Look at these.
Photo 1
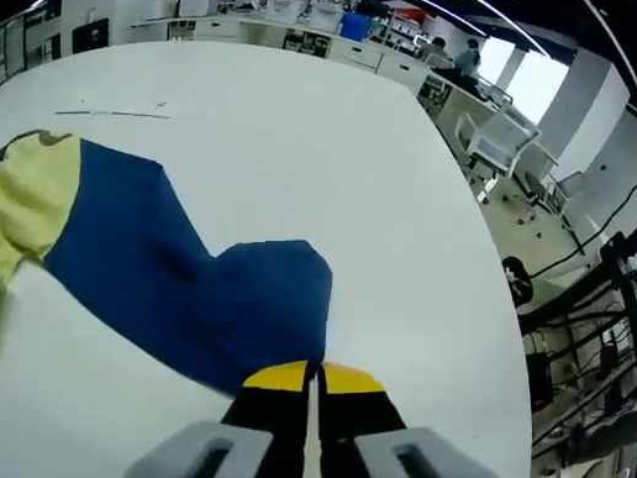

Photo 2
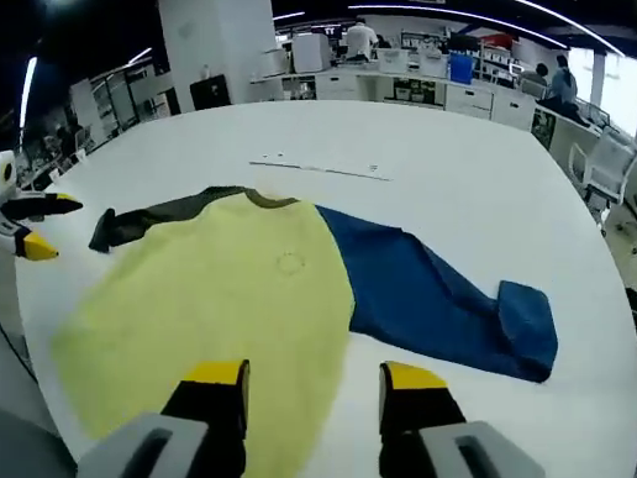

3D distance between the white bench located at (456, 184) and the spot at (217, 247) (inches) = 15.3
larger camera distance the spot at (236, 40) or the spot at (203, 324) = spot at (236, 40)
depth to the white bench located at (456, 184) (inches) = 15.6
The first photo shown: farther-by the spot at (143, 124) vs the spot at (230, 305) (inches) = 4.6
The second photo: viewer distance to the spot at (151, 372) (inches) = 7.5
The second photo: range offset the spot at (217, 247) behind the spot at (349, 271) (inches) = 1.9
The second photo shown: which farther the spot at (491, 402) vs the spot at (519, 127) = spot at (519, 127)
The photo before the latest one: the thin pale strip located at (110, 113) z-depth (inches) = 10.3
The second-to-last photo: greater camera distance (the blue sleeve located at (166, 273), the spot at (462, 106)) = spot at (462, 106)
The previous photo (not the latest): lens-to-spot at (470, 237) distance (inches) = 10.9
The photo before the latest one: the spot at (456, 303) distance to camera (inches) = 8.1
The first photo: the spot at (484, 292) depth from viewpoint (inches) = 8.9
